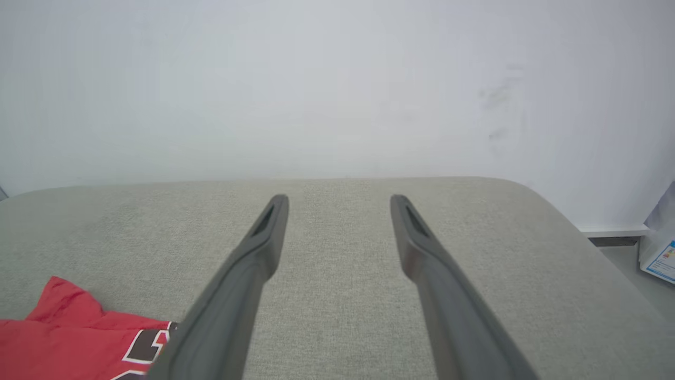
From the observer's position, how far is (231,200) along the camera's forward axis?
0.422m

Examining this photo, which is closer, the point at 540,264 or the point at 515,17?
the point at 540,264

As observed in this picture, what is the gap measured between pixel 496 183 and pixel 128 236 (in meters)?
0.595

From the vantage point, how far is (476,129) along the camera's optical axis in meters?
0.572

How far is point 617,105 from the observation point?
524mm

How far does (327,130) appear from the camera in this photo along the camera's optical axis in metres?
0.591

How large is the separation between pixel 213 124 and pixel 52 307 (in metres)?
0.450

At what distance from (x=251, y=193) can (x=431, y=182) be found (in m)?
0.316

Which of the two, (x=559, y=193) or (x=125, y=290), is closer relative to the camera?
(x=125, y=290)

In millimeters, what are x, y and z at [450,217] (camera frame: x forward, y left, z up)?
(361, -160, -42)

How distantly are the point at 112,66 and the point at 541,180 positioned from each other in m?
1.032

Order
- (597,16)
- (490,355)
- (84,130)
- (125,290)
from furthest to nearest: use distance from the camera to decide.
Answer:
(84,130), (597,16), (125,290), (490,355)

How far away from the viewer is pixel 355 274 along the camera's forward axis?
281 mm

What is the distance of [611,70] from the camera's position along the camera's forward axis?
0.490 meters

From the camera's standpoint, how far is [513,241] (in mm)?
319

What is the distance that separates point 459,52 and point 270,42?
374mm

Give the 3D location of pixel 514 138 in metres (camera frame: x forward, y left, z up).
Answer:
(0.577, -0.404, 0.112)

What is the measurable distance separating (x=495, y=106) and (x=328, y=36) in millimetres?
380

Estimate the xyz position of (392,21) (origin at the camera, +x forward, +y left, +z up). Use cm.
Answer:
(48.0, -10.6, 31.3)

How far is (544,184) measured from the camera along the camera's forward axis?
631 mm

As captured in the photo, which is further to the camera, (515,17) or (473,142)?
(473,142)

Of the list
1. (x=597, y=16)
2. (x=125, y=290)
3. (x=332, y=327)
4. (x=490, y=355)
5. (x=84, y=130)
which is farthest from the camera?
(x=84, y=130)

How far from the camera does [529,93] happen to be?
0.527 meters
